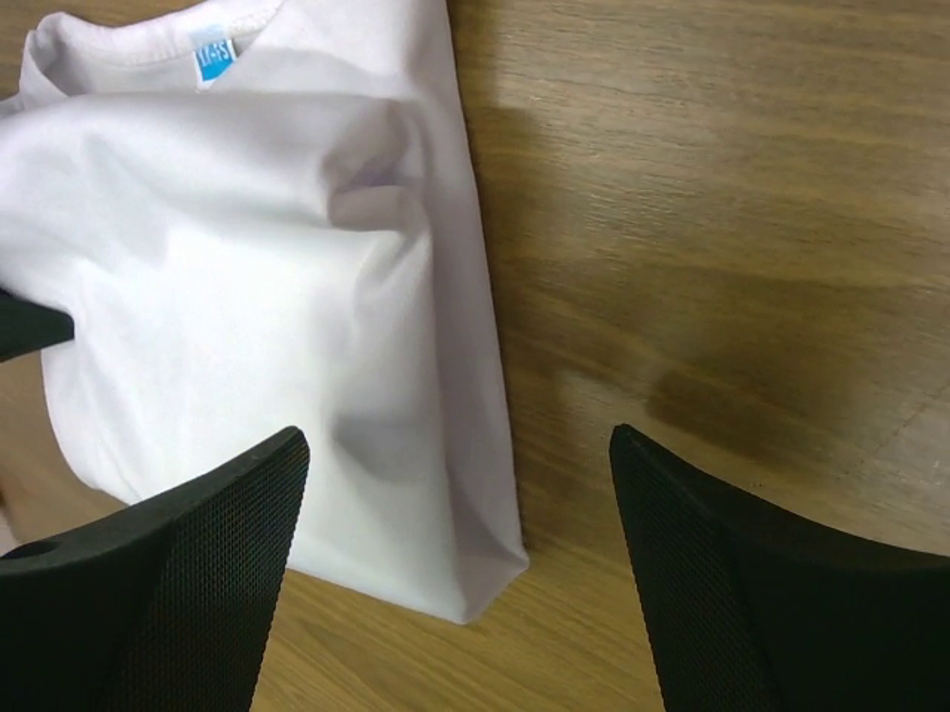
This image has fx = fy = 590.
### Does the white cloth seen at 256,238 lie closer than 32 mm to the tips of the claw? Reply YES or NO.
NO

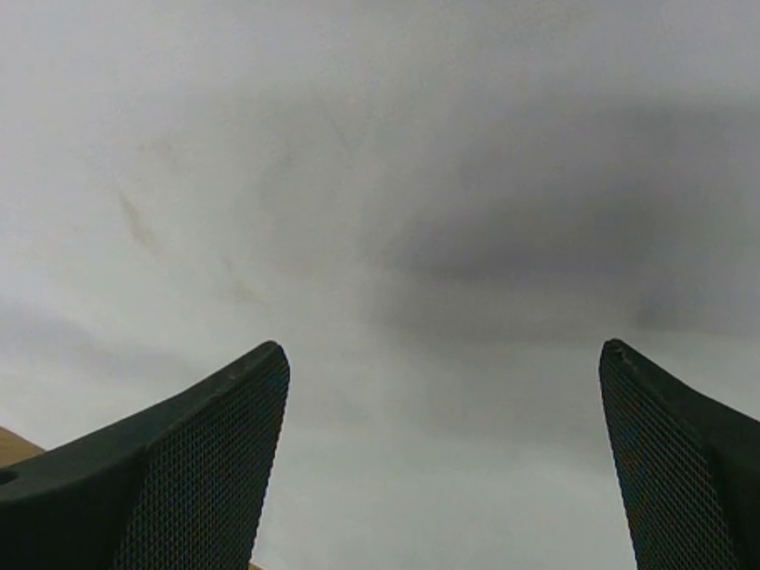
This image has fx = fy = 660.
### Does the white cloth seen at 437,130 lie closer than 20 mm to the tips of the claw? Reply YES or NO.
NO

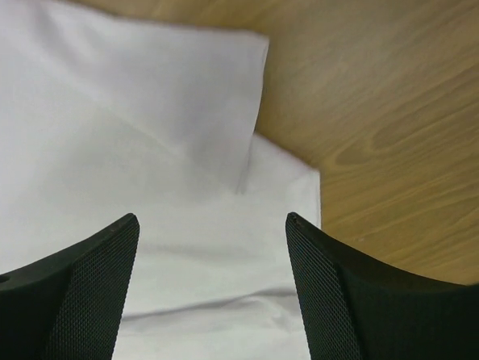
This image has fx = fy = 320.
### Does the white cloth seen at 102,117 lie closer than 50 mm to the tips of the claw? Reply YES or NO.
NO

